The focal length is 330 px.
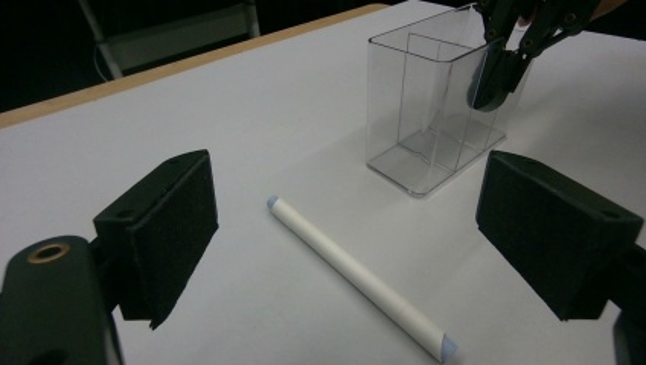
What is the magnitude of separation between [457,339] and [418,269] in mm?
45

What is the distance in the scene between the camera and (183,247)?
82 mm

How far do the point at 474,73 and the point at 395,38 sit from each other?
0.059 meters

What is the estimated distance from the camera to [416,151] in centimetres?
22.8

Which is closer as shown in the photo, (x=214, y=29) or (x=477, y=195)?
(x=477, y=195)

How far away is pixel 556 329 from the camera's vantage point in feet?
0.569

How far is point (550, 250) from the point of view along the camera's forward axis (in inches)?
2.96

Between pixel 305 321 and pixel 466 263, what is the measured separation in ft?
0.346

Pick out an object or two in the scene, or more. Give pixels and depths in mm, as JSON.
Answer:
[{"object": "tube", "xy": [358, 277], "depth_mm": 192}, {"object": "box", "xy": [434, 107], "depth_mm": 198}]

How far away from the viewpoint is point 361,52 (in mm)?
477

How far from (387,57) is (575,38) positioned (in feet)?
1.458

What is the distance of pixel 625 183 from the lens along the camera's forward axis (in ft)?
0.825

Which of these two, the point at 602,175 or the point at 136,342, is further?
the point at 602,175

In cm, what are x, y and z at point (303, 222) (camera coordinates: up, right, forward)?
(-2.7, -1.3, 22.4)

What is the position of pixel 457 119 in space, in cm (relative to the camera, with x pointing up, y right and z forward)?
(4.2, 8.8, 21.6)

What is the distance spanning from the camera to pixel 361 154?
29.6 cm

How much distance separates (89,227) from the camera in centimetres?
24.6

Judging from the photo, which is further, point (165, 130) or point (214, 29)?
point (214, 29)
